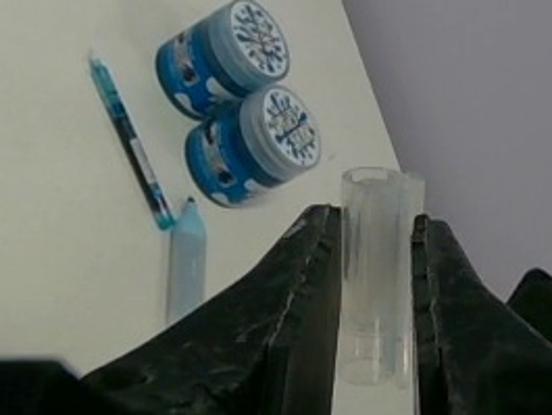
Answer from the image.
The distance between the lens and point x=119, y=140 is 53.1 cm.
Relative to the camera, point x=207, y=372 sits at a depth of 8.0 cm.
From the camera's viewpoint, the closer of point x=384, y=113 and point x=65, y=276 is point x=65, y=276.
